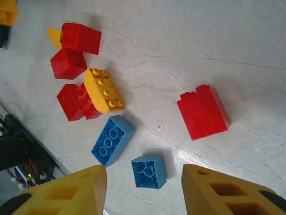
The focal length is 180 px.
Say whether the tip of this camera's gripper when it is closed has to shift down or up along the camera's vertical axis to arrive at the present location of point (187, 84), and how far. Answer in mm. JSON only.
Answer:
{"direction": "up", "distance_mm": 60}

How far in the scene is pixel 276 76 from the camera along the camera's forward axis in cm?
14.7

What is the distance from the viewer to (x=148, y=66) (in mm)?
211

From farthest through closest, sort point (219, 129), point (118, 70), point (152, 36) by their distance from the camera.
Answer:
point (118, 70) > point (152, 36) > point (219, 129)

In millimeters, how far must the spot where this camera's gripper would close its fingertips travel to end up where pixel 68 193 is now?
38

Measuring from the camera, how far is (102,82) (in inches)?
8.59

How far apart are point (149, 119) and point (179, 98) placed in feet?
0.153

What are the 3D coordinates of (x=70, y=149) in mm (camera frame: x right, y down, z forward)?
(-122, 72, 304)

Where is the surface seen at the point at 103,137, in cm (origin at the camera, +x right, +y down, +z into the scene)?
(-5.0, 3.9, 23.3)

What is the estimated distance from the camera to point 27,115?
377 mm

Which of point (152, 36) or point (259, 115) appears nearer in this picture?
point (259, 115)

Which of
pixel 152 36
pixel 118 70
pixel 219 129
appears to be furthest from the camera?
pixel 118 70

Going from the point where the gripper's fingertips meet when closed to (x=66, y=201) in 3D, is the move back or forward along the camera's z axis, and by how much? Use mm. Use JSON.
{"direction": "back", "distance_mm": 34}

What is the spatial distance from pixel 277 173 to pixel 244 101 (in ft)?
0.224

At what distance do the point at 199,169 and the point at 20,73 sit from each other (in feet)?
1.407

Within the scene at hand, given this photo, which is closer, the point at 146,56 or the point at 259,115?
the point at 259,115

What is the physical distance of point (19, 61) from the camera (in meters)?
0.380

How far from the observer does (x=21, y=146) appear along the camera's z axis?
1.165 ft

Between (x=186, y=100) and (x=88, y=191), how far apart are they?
0.117 metres

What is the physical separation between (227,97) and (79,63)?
8.01 inches

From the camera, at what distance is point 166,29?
196 mm

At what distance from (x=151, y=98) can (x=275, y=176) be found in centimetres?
14.0

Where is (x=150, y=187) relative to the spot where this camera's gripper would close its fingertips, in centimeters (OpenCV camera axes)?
(0.9, 5.3, 10.3)

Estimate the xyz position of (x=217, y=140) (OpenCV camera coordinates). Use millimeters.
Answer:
(77, 32, 176)

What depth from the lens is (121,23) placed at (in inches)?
8.94

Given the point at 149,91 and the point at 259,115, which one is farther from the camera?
the point at 149,91

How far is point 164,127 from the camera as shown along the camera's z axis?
0.673 feet
